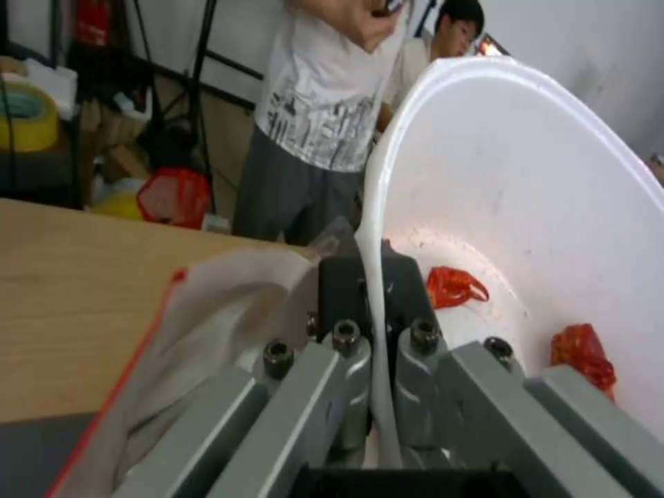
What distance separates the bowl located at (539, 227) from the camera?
229mm
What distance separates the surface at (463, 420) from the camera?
84mm
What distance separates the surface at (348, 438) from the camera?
102mm
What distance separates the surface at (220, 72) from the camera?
2602mm
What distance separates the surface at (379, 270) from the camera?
120mm
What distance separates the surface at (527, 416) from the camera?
69mm
